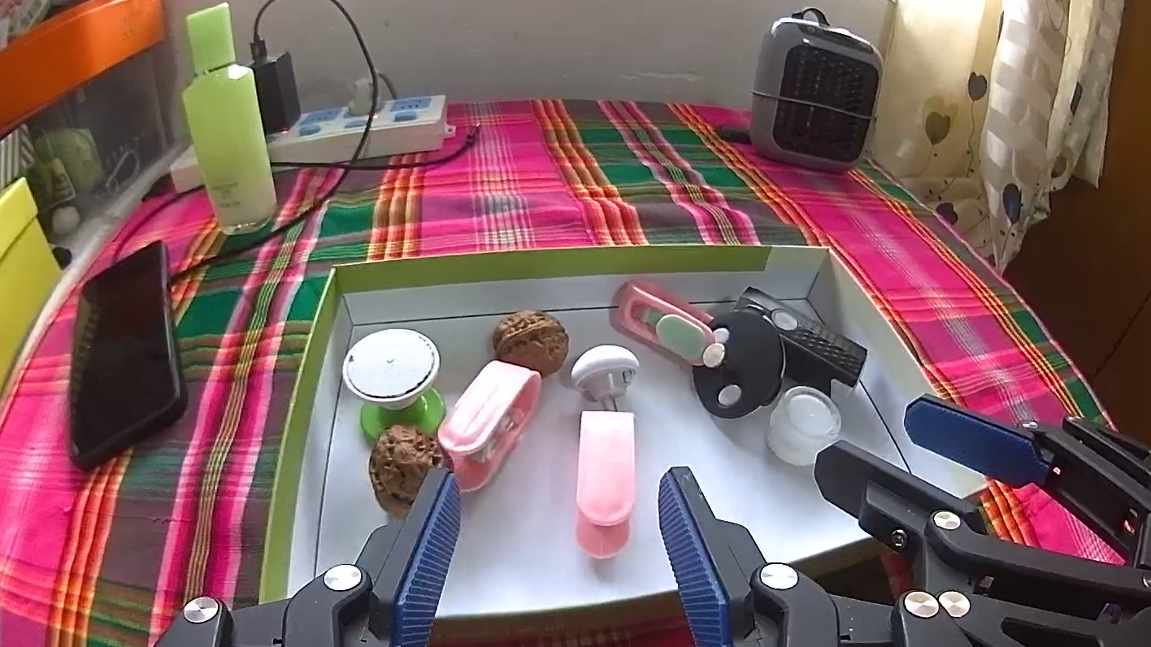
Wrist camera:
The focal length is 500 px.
(1) To grasp the white mushroom-shaped plug at <605, 370>, what opening width is needed in cm?
Solution: Somewhere near 2.2 cm.
(2) What's the depth to the grey heater in cm?
Solution: Its depth is about 32.7 cm.
(3) How far is the pink clip at <488, 418> from me, looking through this camera in cm?
Solution: Looks like 16.2 cm.
